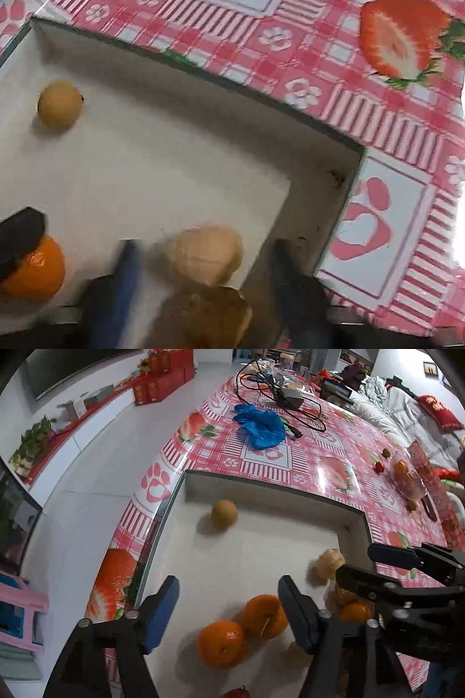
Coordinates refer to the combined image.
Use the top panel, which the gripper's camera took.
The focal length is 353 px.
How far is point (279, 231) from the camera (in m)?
0.155
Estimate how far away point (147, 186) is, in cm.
17.5
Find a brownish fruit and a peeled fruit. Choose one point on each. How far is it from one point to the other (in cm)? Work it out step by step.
Brownish fruit: pixel (215, 316), depth ≈ 12.4 cm
Peeled fruit: pixel (205, 254), depth ≈ 13.6 cm
Offset in the image plane ≈ 2.2 cm
Depth offset = 13.6 - 12.4 = 1.2 cm
Total distance = √(offset in the image plane² + depth offset²) = √(2.2² + 1.2²) = 2.5 cm
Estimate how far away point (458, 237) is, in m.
0.138
